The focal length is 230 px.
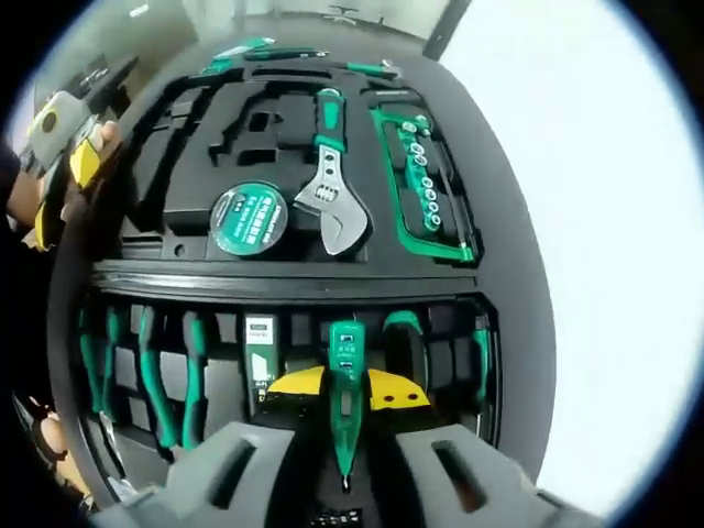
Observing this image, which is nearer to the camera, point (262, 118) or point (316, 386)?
point (316, 386)

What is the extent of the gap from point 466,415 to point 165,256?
0.883 feet

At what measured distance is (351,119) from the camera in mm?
197

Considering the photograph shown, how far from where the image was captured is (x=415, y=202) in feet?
0.61

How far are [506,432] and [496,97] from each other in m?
0.56

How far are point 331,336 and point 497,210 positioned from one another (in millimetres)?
263

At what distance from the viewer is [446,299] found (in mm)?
161

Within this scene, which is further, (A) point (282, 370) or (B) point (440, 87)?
(B) point (440, 87)

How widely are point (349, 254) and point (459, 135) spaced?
28.8cm

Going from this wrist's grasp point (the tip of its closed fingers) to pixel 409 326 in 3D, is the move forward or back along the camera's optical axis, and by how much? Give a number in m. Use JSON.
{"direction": "forward", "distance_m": 0.022}

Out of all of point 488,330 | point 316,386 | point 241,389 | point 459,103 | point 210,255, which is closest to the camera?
point 316,386

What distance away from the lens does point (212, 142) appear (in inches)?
6.00

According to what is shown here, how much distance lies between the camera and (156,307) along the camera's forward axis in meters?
0.11

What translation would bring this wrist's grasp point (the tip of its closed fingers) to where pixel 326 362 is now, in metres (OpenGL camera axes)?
(-0.027, -0.005, -0.003)

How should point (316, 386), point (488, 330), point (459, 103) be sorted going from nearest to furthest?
1. point (316, 386)
2. point (488, 330)
3. point (459, 103)

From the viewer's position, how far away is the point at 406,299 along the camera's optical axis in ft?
0.50

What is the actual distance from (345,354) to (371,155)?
0.16 meters

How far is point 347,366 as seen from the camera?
0.386 feet

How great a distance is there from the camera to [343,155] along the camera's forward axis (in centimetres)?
17.8

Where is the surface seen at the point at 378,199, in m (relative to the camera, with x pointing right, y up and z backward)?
(0.020, 0.049, -0.172)

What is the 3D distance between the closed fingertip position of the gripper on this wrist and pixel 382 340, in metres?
0.02

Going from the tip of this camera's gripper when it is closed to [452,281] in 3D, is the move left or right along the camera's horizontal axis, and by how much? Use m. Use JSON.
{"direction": "right", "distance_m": 0.065}

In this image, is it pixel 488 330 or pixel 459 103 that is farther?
pixel 459 103

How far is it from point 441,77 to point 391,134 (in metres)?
0.39

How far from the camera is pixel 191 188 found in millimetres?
136

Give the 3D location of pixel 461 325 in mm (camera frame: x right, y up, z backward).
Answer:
(86, -48, -164)

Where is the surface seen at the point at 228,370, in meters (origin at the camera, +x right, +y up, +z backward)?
(-0.074, -0.064, -0.114)
